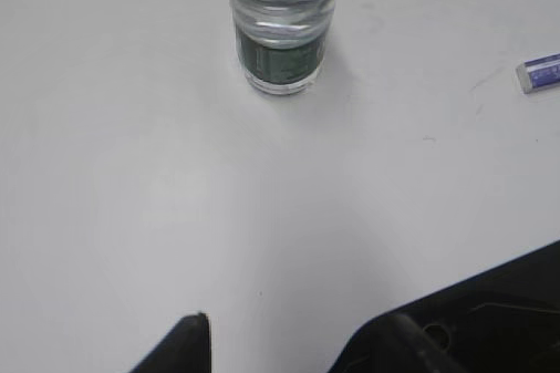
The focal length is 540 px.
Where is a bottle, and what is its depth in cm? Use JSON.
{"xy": [282, 1], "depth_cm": 26.9}
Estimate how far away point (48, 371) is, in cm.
34.9
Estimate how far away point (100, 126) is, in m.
0.38
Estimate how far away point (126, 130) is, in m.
0.38
